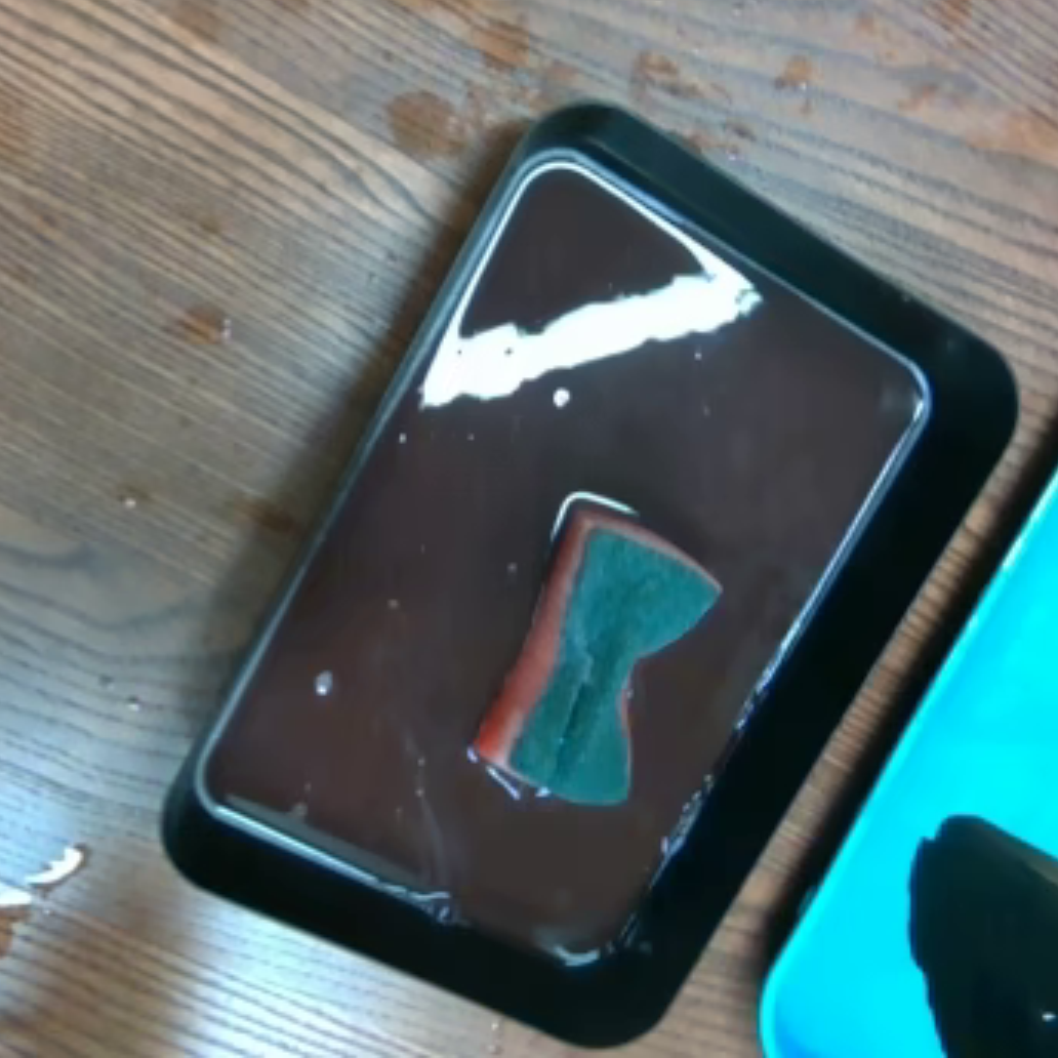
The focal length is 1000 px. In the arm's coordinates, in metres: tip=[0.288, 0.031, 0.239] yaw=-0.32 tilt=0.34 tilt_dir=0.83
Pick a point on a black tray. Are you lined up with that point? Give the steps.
Black tray: at (598, 1001)
Where the gripper would land: (327, 500)
Offset right in the image ~ 0.096 m
Offset up in the image ~ -0.182 m
Image right, in the arm's axes = (cos(yaw), sin(yaw)) = (cos(-0.32), sin(-0.32)) = (0.949, -0.315)
Image up, in the arm's axes = (-sin(yaw), cos(yaw)) = (0.315, 0.949)
Move = offset right * image right + offset up * image up = 0.096 * (0.949, -0.315) + (-0.182) * (0.315, 0.949) = (0.034, -0.203) m
Target = tip + move = (0.288, 0.031) + (0.034, -0.203) = (0.322, -0.172) m
Distance to move = sqrt(0.034**2 + (-0.203)**2) = 0.206 m
Lined up (within 0.02 m)? 0.206 >= 0.02, so no
